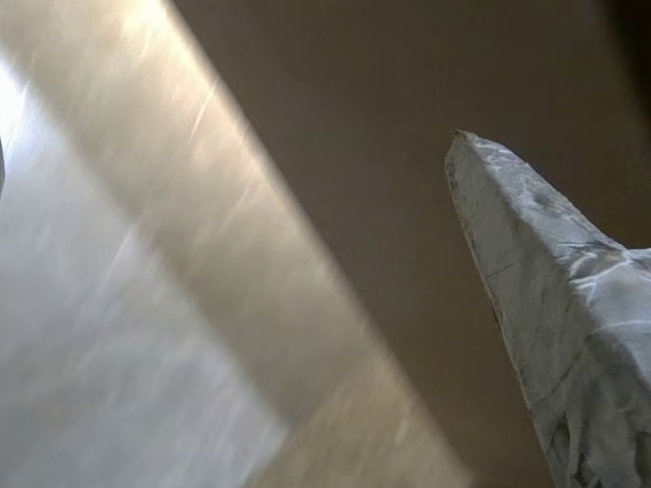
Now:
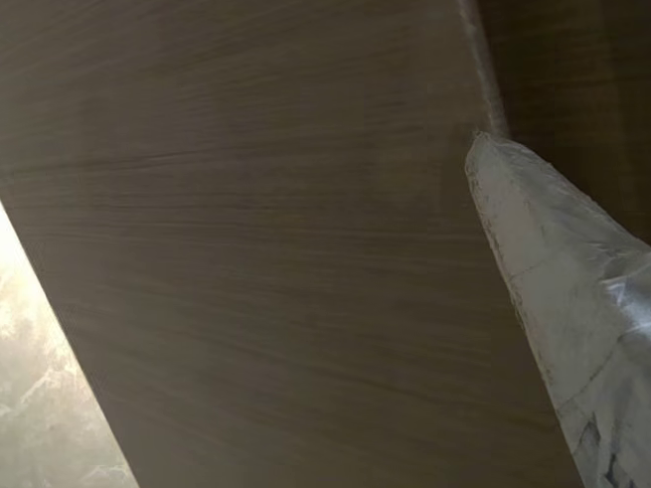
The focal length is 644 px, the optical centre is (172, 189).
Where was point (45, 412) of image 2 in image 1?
[248, 227]
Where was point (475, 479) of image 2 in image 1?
[573, 165]
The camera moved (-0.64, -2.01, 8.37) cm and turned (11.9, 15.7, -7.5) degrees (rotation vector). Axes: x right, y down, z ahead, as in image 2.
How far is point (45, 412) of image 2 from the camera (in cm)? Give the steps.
Match in image 1: (248, 227)
Lens distortion: small
With the camera's turn undone = (248, 227) rotated by (-11.9, -15.7, 7.5) degrees = (55, 364)
Shift in y = 364 - 412 = -48 px
Pixels from centre = 364 - 189 = 175 px
Depth = (focal length · move down - pixels from centre · move ahead) / shift = (644 · (-2.01) - 175 · 8.37) / (-48) = (-1294.44 - 1464.75) / (-48) = -2759.19 / (-48) = 57.5 cm
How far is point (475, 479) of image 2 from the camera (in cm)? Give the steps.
Match in image 1: (573, 165)
Lens distortion: small
With the camera's turn undone = (573, 165) rotated by (-11.9, -15.7, 7.5) degrees = (356, 332)
Shift in y = 332 - 479 = -147 px
Pixels from centre = 332 - 189 = 143 px
Depth = (focal length · move down - pixels from centre · move ahead) / shift = (644 · (-2.01) - 143 · 8.37) / (-147) = (-1294.44 - 1196.91) / (-147) = -2491.35 / (-147) = 16.9 cm
